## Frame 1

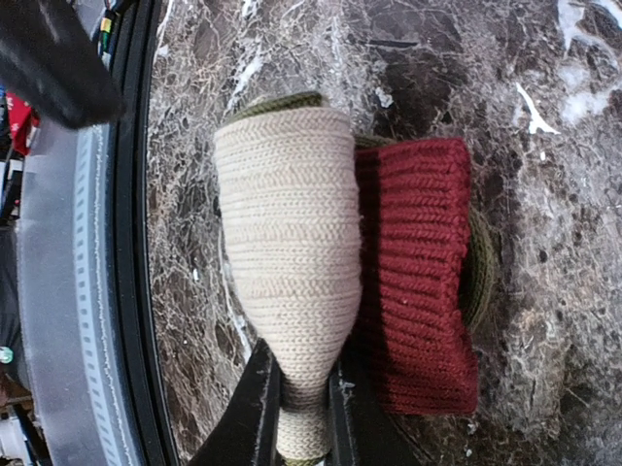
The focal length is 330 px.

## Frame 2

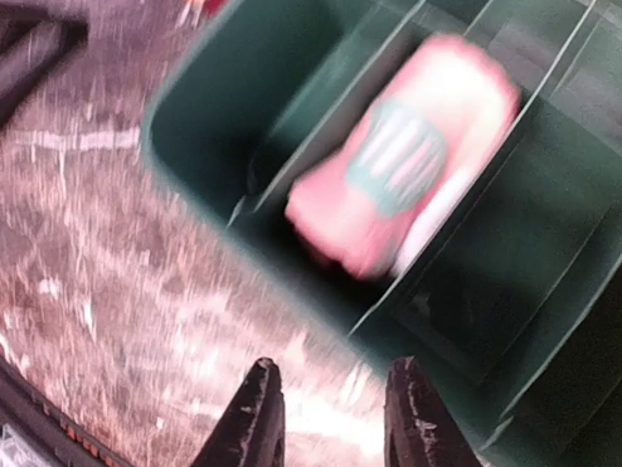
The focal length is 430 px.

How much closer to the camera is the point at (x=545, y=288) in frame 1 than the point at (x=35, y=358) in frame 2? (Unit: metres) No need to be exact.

0.22 m

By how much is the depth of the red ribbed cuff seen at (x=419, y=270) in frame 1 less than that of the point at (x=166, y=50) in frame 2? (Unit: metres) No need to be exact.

0.21 m

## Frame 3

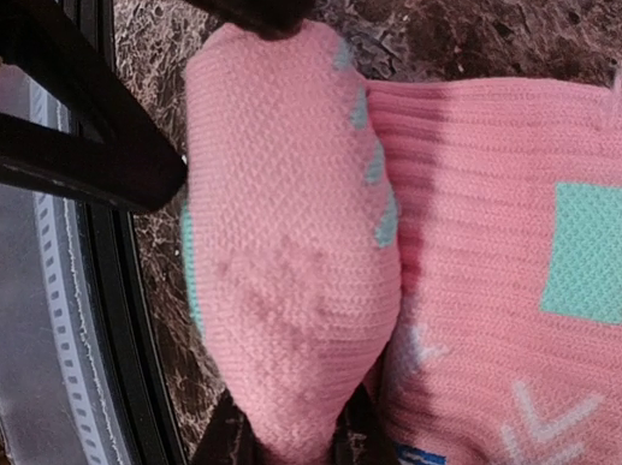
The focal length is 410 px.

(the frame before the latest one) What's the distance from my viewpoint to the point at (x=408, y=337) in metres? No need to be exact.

approx. 0.19 m

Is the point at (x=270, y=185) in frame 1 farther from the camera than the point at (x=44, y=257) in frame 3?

no

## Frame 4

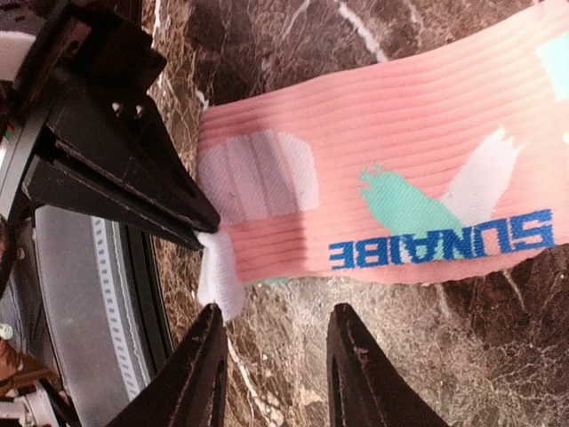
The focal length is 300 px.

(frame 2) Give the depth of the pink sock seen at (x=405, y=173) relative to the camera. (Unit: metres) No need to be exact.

approx. 0.15 m

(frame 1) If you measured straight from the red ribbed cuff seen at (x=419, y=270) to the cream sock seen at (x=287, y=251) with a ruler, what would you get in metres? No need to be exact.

approx. 0.03 m

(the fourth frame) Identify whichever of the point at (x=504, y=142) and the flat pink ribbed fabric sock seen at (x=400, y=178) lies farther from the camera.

the flat pink ribbed fabric sock seen at (x=400, y=178)

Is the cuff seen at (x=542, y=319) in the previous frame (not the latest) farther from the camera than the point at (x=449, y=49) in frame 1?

no

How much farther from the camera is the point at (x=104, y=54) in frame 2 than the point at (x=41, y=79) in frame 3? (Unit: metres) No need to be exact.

0.23 m

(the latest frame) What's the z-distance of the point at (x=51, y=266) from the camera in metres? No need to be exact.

approx. 0.45 m

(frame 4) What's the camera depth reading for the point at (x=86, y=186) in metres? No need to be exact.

approx. 0.10 m

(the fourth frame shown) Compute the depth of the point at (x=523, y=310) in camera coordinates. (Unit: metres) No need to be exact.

approx. 0.10 m

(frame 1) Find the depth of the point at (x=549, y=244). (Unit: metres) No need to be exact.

approx. 0.07 m

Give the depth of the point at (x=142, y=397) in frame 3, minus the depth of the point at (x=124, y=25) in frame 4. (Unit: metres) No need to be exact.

0.07 m

